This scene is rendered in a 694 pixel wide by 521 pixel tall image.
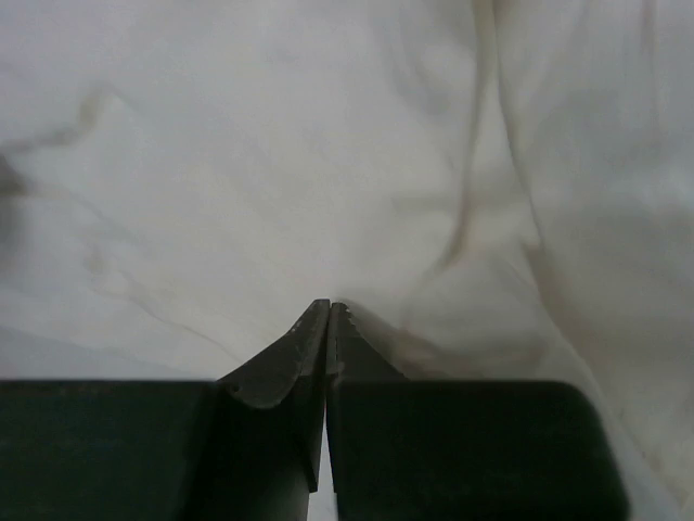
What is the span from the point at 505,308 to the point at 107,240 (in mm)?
204

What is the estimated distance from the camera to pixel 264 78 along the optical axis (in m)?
0.158

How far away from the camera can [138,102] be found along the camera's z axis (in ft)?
0.631

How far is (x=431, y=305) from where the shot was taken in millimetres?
154

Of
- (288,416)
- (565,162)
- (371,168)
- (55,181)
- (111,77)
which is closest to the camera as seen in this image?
(288,416)

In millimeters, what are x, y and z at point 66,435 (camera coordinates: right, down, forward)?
(-22, 13, 33)

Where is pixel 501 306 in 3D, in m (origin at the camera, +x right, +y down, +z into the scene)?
(0.052, 0.013, 0.143)

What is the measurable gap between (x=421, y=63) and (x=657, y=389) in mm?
126

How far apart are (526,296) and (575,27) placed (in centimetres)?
7.9

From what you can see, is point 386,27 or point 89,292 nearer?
point 386,27

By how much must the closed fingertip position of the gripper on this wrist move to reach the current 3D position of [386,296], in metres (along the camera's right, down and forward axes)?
(0.021, -0.005, 0.011)

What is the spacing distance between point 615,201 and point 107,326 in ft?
0.907

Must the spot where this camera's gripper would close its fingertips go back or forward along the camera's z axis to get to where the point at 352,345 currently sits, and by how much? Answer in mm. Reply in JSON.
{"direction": "back", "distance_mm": 47}

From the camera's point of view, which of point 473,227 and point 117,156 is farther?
point 117,156

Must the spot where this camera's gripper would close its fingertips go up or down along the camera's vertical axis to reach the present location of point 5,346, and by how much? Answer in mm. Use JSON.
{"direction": "down", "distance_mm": 49}

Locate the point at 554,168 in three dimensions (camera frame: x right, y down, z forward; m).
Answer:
(0.063, -0.030, 0.128)

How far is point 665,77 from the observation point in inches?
4.24

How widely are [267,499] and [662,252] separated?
0.124 meters

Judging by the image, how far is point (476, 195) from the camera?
0.453 ft

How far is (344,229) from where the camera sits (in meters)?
0.162

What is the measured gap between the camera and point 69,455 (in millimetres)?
32

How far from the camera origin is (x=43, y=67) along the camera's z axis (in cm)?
21.5

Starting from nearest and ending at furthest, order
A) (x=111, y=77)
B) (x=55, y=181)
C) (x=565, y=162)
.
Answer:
(x=565, y=162) → (x=111, y=77) → (x=55, y=181)

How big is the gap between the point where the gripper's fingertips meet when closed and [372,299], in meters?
0.022

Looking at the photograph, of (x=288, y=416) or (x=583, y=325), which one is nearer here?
(x=288, y=416)

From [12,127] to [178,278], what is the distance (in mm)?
143

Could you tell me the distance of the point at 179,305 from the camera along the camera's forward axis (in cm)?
22.5
